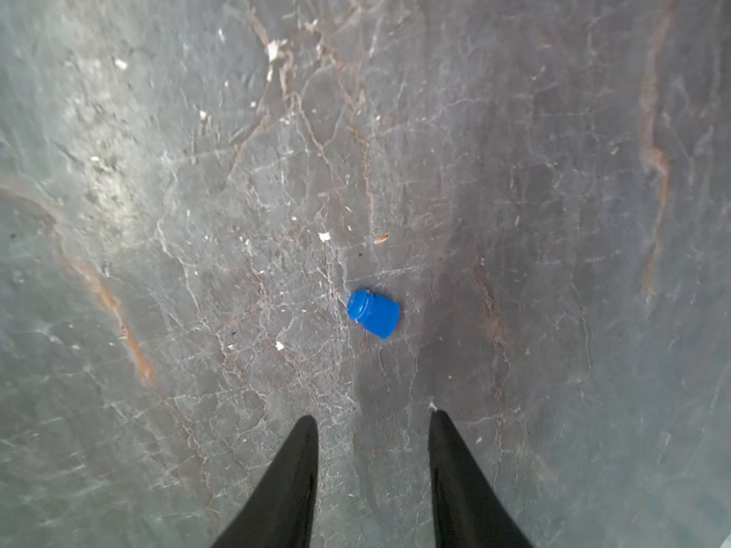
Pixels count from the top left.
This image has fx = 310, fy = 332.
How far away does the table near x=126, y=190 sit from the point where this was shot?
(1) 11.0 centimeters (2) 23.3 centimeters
1

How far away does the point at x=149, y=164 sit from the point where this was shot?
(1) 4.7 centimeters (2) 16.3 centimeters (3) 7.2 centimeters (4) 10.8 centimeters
4

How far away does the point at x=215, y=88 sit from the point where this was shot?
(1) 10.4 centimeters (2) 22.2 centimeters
1

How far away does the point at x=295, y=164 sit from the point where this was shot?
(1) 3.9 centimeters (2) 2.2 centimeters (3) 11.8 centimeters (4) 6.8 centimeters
3

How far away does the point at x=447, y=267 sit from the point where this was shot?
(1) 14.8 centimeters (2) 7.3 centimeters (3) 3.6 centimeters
1

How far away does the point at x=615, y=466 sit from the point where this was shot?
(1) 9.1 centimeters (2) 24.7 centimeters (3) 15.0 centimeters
2

